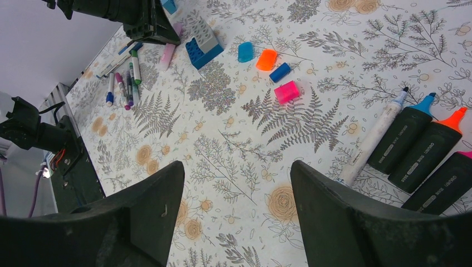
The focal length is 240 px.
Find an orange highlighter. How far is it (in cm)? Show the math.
Position in the image: (266, 62)
Edge pixels: (262, 70), (272, 49)
Size in the image = √((272 − 262)² + (70 − 49)²) = 23 px
Actual size ≈ 3.6 cm
Distance = focal length × actual size / size in the image = 240 × 3.6 / 23 = 37.6 cm
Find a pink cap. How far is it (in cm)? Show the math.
Position in the image: (287, 92)
Edge pixels: (276, 97), (297, 87)
Size in the image = √((297 − 276)² + (97 − 87)²) = 23 px
Actual size ≈ 3.1 cm
Distance = focal length × actual size / size in the image = 240 × 3.1 / 23 = 32.3 cm
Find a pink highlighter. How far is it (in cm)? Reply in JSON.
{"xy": [164, 61], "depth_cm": 52.5}
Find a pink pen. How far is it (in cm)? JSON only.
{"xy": [118, 78], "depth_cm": 59.9}
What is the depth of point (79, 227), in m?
0.05
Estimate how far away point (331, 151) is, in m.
0.29
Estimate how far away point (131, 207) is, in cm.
7.9
